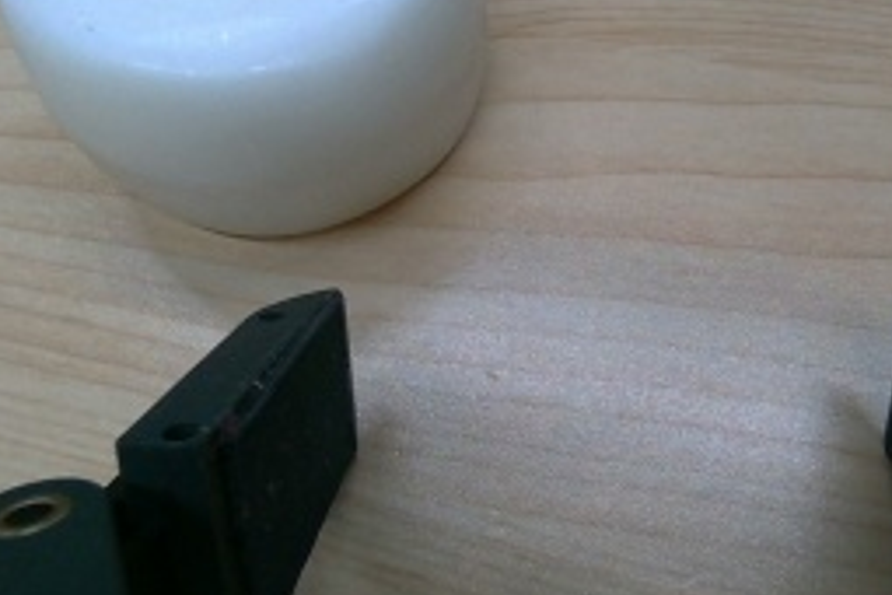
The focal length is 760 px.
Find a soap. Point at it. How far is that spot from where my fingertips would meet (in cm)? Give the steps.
Where the fingertips would meet: pixel (618, 355), depth ≈ 11.2 cm
Soap: pixel (239, 50), depth ≈ 9.1 cm
Ahead = object depth − fingertip depth = 9.1 − 11.2 = -2.1 cm
Right of the fingertips ≈ -4.7 cm
Down from the fingertips ≈ -3.8 cm
Total distance = √(ahead² + right² + down²) = √((-2.1)² + (-4.7)² + (-3.8)²) = 6.4 cm
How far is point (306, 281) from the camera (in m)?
0.117
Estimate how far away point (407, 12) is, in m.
0.098
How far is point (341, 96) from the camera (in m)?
0.096
